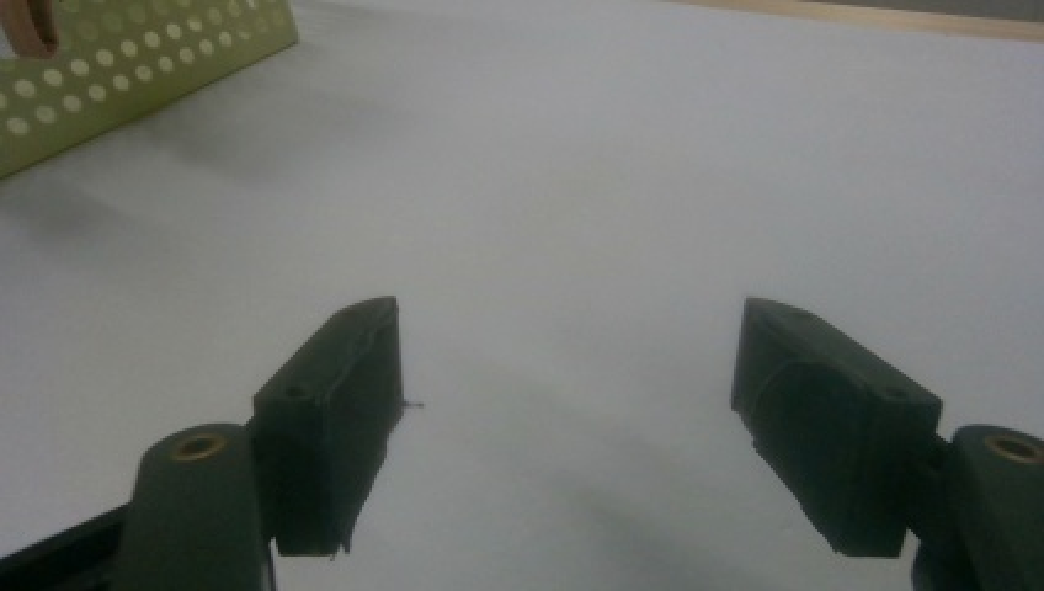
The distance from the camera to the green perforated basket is thirty-three centimetres.
